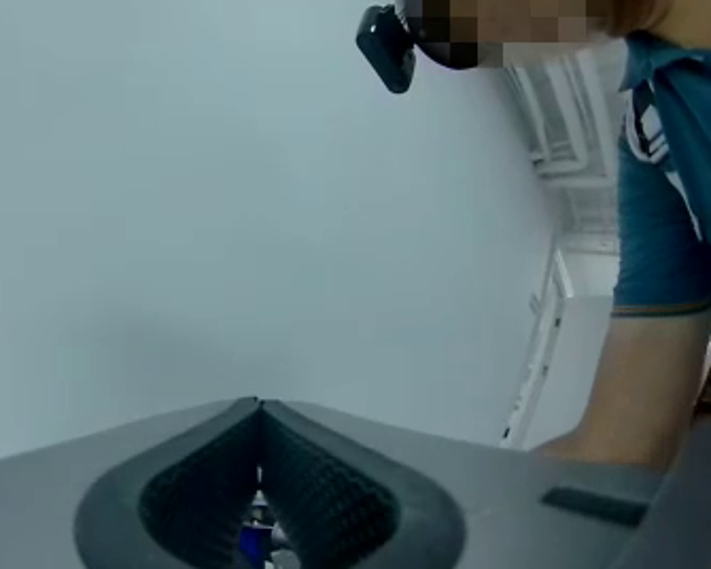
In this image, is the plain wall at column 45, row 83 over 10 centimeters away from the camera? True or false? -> True.
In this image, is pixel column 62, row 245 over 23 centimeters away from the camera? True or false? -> True.
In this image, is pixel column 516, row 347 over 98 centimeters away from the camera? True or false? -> True.
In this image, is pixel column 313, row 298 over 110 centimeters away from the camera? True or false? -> False.
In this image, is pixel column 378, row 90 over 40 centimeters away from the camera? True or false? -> True.
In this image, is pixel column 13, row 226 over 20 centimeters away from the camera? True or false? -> True.
